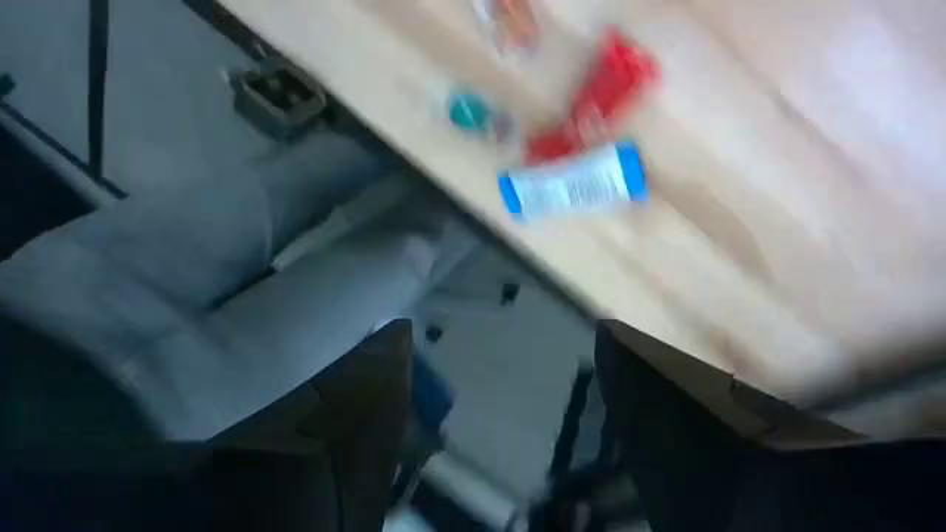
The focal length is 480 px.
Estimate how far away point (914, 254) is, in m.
0.274
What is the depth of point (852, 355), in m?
0.325
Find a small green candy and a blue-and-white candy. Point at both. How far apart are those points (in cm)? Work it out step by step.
Small green candy: pixel (466, 110), depth: about 32.2 cm
Blue-and-white candy: pixel (574, 183), depth: about 32.0 cm
Difference in the image plane: about 8.7 cm
Depth difference = 32.2 - 32.0 = 0.2 cm
Total distance = sqrt(difference in the image plane^2 + depth difference^2) = sqrt(8.7^2 + 0.2^2) = 8.7 cm
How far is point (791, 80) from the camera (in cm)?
24.8
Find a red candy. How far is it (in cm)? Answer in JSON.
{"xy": [594, 96], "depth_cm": 28.6}
